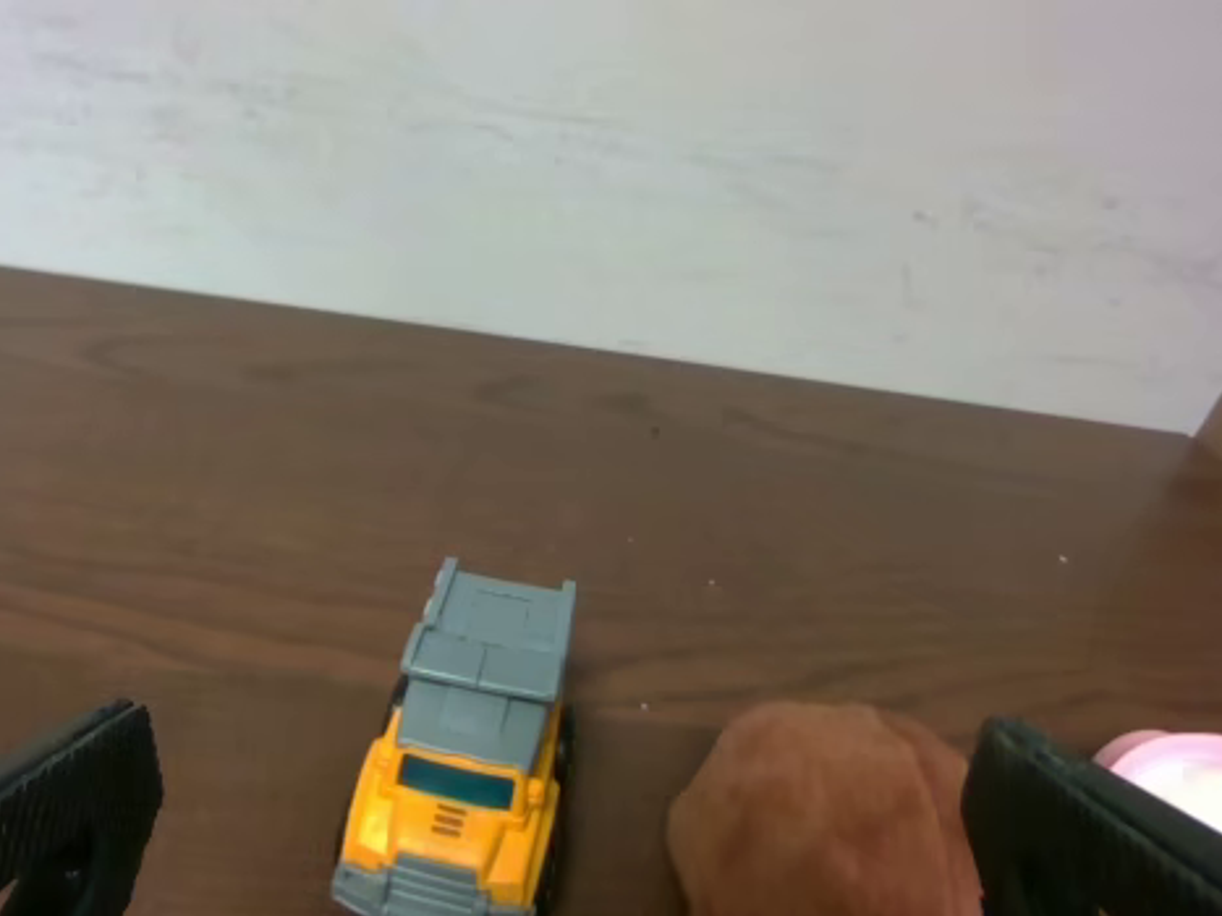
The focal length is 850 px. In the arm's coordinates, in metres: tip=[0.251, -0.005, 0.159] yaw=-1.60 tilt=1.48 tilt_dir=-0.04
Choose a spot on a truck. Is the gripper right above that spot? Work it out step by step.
Truck: at (453, 833)
Going straight down, the gripper lands: below the image
Gap right in the image ~ -0.012 m
Gap up in the image ~ 0.082 m
Image right, in the arm's axes = (cos(yaw), sin(yaw)) = (cos(-1.60), sin(-1.60)) = (-0.029, -1.000)
Image up, in the arm's axes = (-sin(yaw), cos(yaw)) = (1.000, -0.029)
Move = gap right * image right + gap up * image up = -0.012 * (-0.029, -1.000) + 0.082 * (1.000, -0.029) = (0.082, 0.010) m
Target = tip + move = (0.251, -0.005) + (0.082, 0.010) = (0.333, 0.005) m
Length of the move = sqrt(0.082**2 + 0.010**2) = 0.083 m
Lined up (within 0.02 m)? 0.083 >= 0.02, so no
